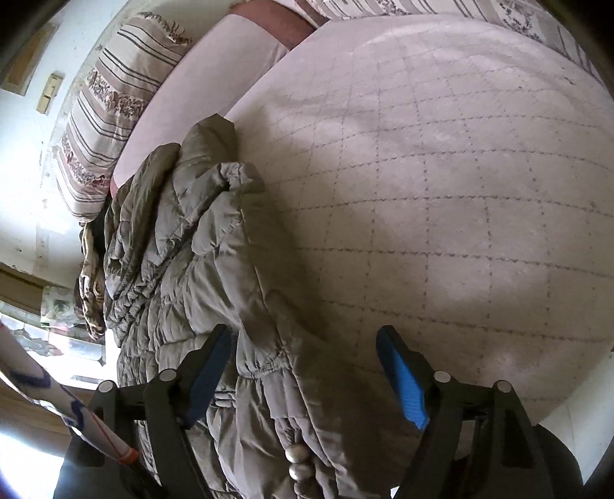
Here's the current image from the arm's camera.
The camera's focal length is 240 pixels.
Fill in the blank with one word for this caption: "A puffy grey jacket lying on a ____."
bed
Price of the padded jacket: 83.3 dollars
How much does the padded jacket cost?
83.3 dollars
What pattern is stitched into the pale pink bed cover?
a grid of squares
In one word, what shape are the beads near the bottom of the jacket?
round
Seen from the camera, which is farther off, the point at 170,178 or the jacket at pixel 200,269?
Looks like the point at 170,178.
